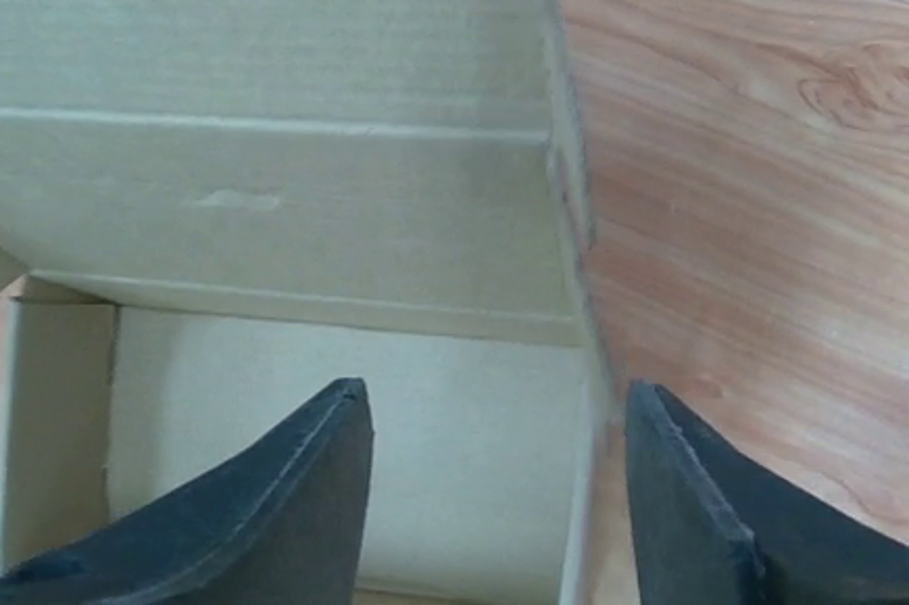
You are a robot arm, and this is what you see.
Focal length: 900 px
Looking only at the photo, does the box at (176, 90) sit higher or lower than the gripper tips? Higher
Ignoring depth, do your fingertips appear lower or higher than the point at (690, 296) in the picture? Lower
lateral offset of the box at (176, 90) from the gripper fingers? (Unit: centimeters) Left: 5.5 centimeters
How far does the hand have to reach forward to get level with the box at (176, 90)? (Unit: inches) 2.3 inches
